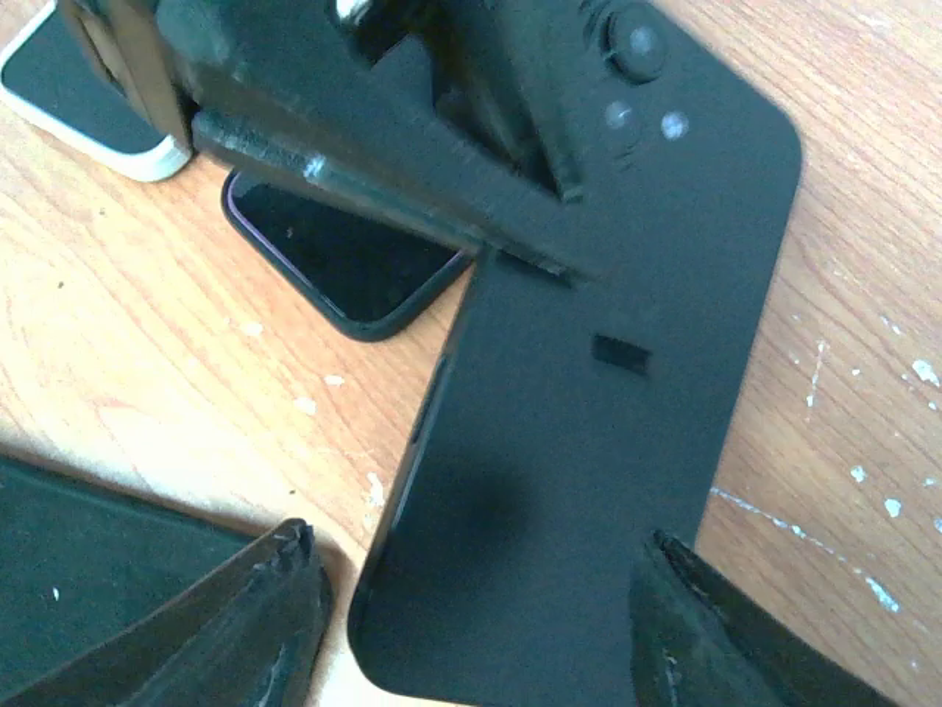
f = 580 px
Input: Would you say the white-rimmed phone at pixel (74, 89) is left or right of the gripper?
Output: left
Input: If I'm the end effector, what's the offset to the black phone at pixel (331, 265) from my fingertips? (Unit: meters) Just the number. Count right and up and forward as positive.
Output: -0.044, 0.016, 0.094
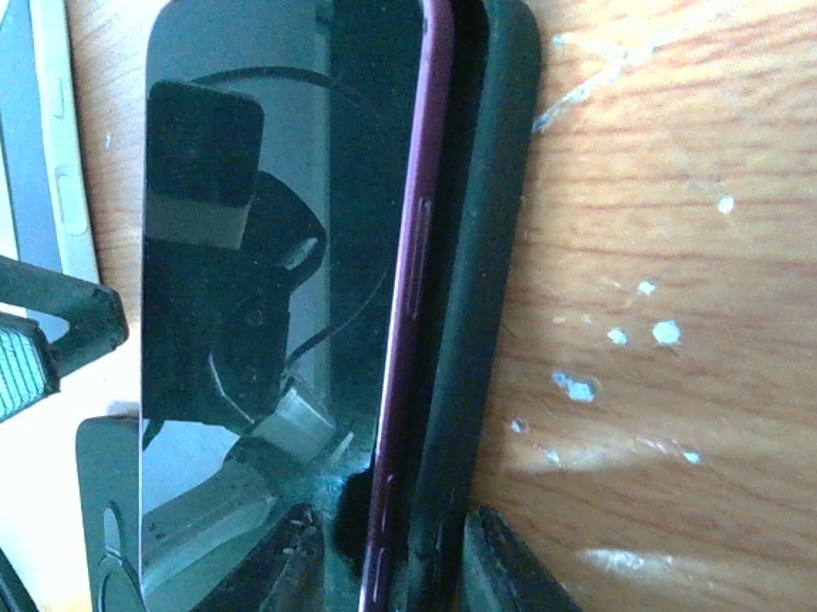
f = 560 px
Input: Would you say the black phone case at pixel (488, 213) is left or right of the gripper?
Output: right
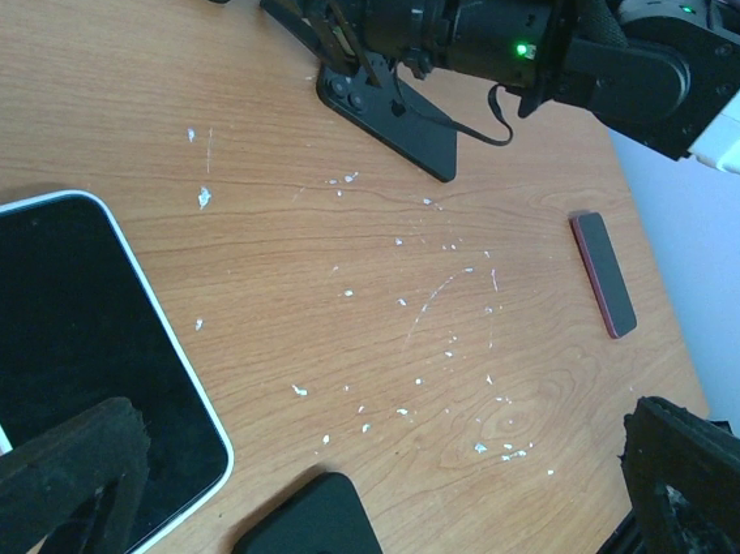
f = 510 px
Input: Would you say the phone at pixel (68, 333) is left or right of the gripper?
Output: left
